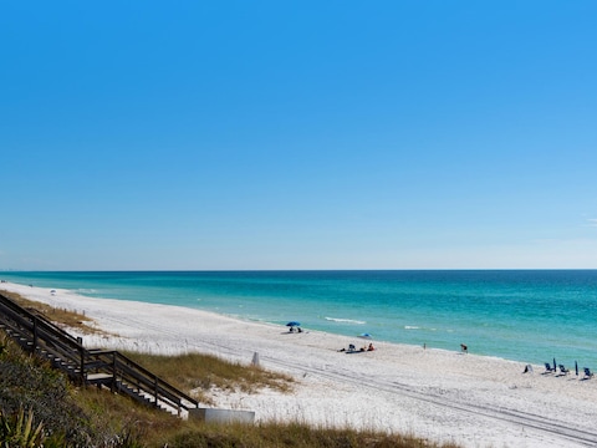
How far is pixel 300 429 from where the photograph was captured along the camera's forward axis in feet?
40.2

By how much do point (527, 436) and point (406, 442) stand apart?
6.41m

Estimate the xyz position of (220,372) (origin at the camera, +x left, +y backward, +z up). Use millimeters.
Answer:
(3007, -21239, -5819)

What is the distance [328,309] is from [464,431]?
56.4 m

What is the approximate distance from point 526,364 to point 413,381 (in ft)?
33.8

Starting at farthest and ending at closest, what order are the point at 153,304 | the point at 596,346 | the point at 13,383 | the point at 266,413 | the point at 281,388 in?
the point at 153,304, the point at 596,346, the point at 281,388, the point at 266,413, the point at 13,383

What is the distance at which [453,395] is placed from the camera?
22.0 m

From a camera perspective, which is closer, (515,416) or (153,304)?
(515,416)

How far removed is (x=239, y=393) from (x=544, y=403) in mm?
12219

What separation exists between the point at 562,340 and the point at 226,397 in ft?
115

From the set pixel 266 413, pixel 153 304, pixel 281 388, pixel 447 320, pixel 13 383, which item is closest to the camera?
pixel 13 383

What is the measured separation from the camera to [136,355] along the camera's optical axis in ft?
73.0

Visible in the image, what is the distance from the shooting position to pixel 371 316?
2464 inches

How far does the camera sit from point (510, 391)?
23.3 meters

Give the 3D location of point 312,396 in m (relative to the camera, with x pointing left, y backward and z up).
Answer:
(-0.55, -19.99, -6.43)

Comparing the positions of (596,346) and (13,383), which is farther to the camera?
(596,346)

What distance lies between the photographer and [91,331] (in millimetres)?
33039

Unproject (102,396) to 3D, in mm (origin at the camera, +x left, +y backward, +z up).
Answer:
(4568, -12949, -4047)

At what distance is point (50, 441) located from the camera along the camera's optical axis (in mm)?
6778

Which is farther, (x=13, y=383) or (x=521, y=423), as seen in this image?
(x=521, y=423)

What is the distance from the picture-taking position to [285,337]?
41.0 m

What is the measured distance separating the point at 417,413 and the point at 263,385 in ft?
19.3

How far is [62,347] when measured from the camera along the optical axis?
13.6 metres
